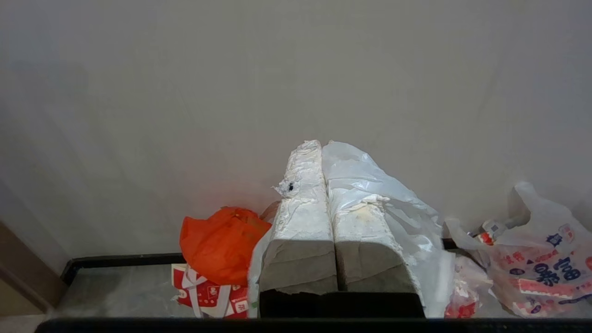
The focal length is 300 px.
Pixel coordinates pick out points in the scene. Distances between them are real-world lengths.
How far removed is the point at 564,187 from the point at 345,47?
2.515ft

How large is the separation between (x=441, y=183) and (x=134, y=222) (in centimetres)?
87.6

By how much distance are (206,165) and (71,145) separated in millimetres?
305

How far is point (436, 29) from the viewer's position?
0.55 m

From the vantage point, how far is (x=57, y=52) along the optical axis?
21.78 inches

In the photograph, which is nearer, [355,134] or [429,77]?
[429,77]

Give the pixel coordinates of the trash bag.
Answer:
[397, 217]

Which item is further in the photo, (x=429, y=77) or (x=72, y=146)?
(x=72, y=146)

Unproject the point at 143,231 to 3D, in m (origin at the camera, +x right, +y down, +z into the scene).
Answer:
(-0.458, 0.190, 0.894)

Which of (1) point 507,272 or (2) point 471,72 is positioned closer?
(2) point 471,72

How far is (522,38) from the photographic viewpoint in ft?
1.85

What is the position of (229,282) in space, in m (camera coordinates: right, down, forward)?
(-0.152, 0.258, 0.677)

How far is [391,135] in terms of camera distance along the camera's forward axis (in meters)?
0.70

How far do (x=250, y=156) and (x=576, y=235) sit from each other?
2.774ft

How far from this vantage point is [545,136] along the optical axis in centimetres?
71.6

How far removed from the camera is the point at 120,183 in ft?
2.52

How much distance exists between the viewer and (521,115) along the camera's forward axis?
0.68 m

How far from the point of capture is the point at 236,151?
71.5 cm
